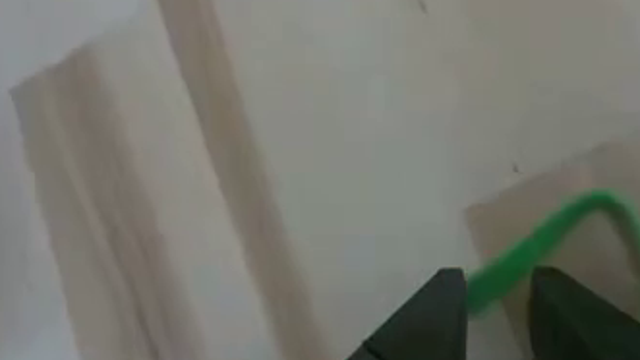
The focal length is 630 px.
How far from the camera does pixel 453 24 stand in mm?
121

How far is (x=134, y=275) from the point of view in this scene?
14.2 cm

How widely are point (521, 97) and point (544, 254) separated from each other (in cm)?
2.9

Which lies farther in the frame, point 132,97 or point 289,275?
point 132,97

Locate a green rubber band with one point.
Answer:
[544,240]

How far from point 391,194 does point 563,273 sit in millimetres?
37

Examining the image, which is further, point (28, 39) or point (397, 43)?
point (28, 39)

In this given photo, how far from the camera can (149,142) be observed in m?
0.145

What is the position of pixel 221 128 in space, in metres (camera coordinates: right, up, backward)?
(-0.020, 0.011, -0.138)

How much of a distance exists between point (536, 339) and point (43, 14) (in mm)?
136

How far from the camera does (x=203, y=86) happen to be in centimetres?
14.2

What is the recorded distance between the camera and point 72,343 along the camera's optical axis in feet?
0.476

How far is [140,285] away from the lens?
141 millimetres

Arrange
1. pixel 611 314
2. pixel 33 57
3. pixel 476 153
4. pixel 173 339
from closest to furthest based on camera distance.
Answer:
pixel 611 314 < pixel 476 153 < pixel 173 339 < pixel 33 57

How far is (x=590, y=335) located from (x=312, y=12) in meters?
0.088

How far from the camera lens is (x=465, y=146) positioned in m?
0.116

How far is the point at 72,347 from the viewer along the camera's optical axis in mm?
145

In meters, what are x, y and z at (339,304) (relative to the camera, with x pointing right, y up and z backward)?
(0.004, -0.024, -0.122)
